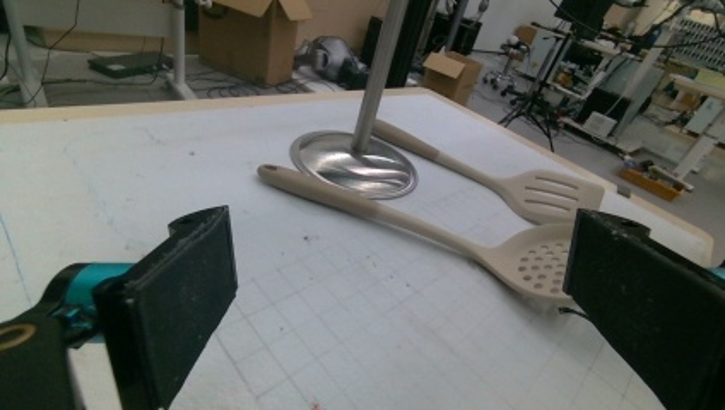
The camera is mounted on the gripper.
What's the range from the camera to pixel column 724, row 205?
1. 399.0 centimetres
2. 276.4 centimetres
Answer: 2
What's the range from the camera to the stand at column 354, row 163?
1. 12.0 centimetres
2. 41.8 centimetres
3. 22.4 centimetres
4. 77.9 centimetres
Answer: 2
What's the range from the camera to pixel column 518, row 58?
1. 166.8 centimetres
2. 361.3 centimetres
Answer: 2
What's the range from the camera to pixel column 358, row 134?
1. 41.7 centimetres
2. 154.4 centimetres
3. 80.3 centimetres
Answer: 1
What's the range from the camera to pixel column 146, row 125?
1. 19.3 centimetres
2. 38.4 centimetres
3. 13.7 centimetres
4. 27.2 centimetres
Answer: 2
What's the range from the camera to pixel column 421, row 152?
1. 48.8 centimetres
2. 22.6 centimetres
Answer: 1
